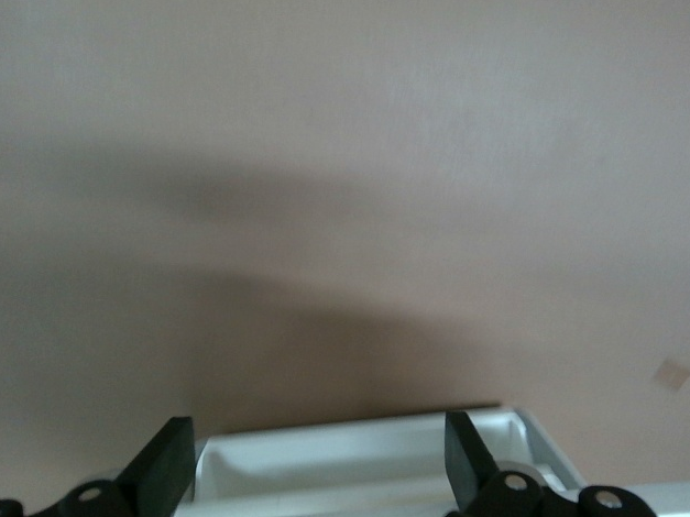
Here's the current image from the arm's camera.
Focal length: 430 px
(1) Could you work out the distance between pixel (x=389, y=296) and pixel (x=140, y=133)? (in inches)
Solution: Looks like 8.3 inches.
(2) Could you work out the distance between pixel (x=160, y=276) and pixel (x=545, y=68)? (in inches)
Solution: Looks like 12.3 inches.
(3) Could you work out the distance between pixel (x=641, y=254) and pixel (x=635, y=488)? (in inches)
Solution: Looks like 6.8 inches.
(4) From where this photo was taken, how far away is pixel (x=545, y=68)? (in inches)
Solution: 11.5 inches from the camera.
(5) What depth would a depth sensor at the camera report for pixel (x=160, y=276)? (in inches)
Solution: Approximately 12.5 inches.
